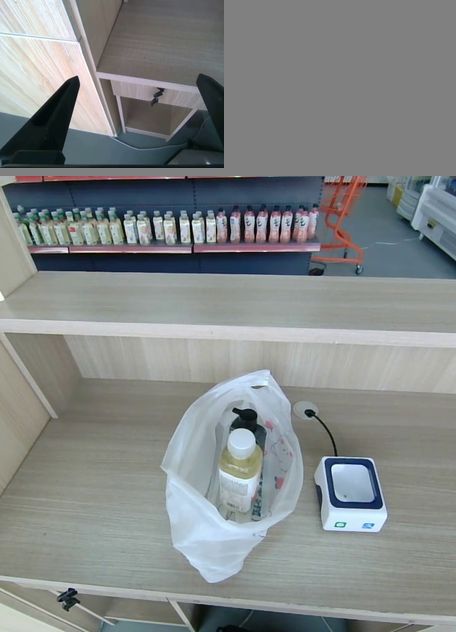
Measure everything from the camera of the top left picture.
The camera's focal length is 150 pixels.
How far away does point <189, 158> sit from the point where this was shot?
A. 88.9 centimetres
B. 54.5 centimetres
A.
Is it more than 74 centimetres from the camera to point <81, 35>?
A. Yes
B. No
B.
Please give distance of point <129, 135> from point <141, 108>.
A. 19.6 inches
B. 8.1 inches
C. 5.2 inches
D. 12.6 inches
B.
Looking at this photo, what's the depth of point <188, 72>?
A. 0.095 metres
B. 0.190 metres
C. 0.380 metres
C.
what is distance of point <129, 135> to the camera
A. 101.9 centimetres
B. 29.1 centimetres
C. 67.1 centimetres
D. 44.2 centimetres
A.
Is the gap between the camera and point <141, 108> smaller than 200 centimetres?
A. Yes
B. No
A.
